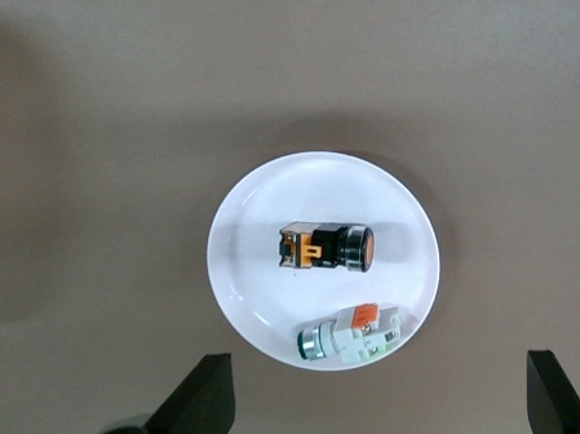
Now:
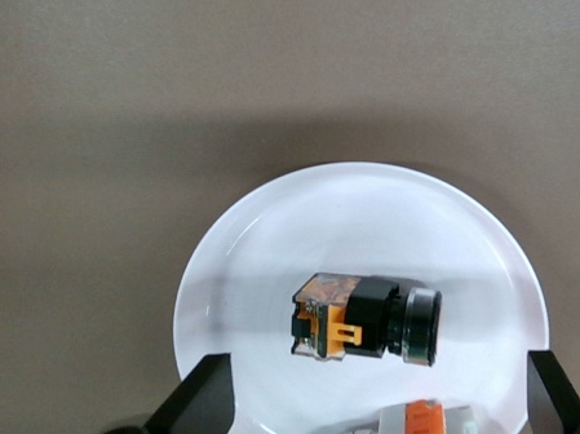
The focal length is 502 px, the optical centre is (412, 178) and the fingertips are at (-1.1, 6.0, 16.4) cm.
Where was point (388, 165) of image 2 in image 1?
[339, 154]
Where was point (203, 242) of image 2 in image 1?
[223, 203]
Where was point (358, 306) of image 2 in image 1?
[319, 235]
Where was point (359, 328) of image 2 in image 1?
[320, 247]
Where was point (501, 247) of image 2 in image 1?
[412, 206]
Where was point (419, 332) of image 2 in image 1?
[355, 251]
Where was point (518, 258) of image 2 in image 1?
[422, 214]
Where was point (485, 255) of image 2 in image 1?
[401, 209]
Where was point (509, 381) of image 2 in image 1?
[420, 289]
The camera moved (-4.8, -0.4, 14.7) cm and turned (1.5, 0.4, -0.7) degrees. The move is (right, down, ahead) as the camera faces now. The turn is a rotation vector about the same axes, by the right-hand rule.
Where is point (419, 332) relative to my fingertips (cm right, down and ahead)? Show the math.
In image 1: (355, 251)
Lens distortion: small
Corrected for the turn = (355, 251) rotated by (-1.5, -0.4, 0.7) degrees = (350, 264)
Parallax in x = 350 − 419 = -69 px
Pixels from centre = 350 − 412 = -62 px
Depth = (focal length × move right − pixels from centre × move ahead) ÷ parallax = (502 × (-4.8) − (-62) × 14.7) ÷ (-69) = (-2409.6 − (-911.4)) ÷ (-69) = -1498.2 ÷ (-69) = 21.7 cm
Right of the camera = (x − centre x) × depth ÷ focal length = (419 − 412) × 21.7 ÷ 502 = 0.3 cm
Down from the camera = (y − centre y) × depth ÷ focal length = (332 − 178) × 21.7 ÷ 502 = 6.7 cm
From the fingertips = (right, down, depth) − fingertips = (0.3, 6.7, 21.7) − (-1.1, 6.0, 16.4) = (1.4, 0.7, 5.3) cm
Between the fingers? no
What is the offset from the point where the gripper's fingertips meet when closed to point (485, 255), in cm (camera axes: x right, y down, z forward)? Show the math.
In image 1: (401, 209)
Lens distortion: small
Corrected for the turn = (401, 209) rotated by (-1.5, -0.4, 0.7) degrees = (397, 222)
Parallax in x = 397 − 485 = -88 px
Pixels from centre = 397 − 412 = -15 px
Depth = (focal length × move right − pixels from centre × move ahead) ÷ parallax = (502 × (-4.8) − (-15) × 14.7) ÷ (-88) = (-2409.6 − (-220.5)) ÷ (-88) = -2189.1 ÷ (-88) = 24.9 cm
Right of the camera = (x − centre x) × depth ÷ focal length = (485 − 412) × 24.9 ÷ 502 = 3.6 cm
Down from the camera = (y − centre y) × depth ÷ focal length = (255 − 178) × 24.9 ÷ 502 = 3.8 cm
From the fingertips = (right, down, depth) − fingertips = (3.6, 3.8, 24.9) − (-1.1, 6.0, 16.4) = (4.7, -2.2, 8.5) cm
Between the fingers? no
